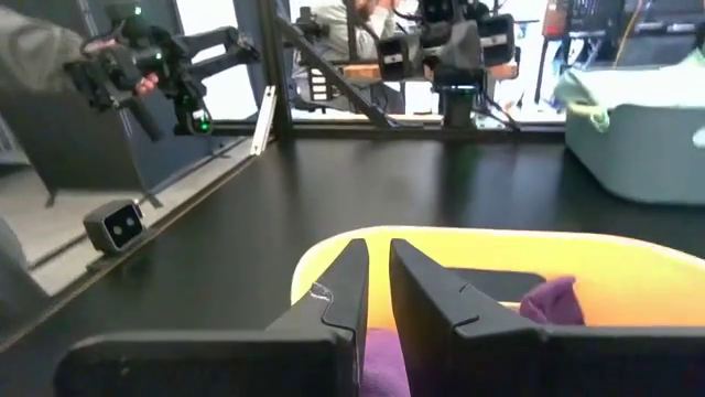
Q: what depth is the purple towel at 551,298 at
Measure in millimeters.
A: 175
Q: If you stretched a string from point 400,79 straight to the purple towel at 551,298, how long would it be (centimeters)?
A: 42.6
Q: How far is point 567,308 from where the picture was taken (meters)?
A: 0.176
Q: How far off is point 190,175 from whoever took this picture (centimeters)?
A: 290.5
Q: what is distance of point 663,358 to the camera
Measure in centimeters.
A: 3.5
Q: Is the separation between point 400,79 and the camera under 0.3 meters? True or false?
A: false
